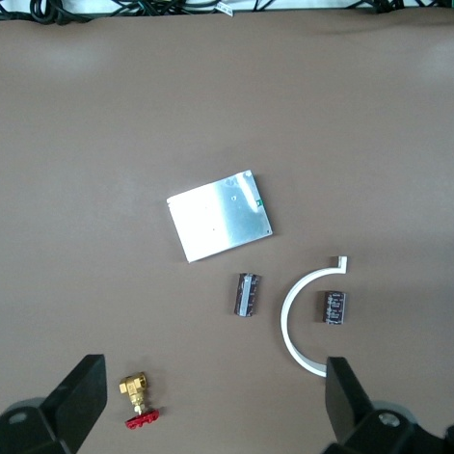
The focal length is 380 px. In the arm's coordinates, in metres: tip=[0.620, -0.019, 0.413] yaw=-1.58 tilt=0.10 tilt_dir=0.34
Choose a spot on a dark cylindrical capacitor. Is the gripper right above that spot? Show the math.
Dark cylindrical capacitor: pixel (248, 281)
Where the gripper would land: (242, 279)
Offset right in the picture ~ 0.009 m
Offset up in the picture ~ -0.003 m
Picture right, in the arm's axes = (cos(yaw), sin(yaw)) = (cos(-1.58), sin(-1.58)) = (-0.009, -1.000)
Picture up, in the arm's axes = (-sin(yaw), cos(yaw)) = (1.000, -0.009)
Move = offset right * picture right + offset up * picture up = 0.009 * (-0.009, -1.000) + (-0.003) * (1.000, -0.009) = (-0.003, -0.009) m
Goal = tip + move = (0.620, -0.019) + (-0.003, -0.009) = (0.617, -0.028) m
Distance to move = sqrt((-0.003)**2 + (-0.009)**2) = 0.009 m
Lined up (within 0.02 m)? 0.009 < 0.02, so yes
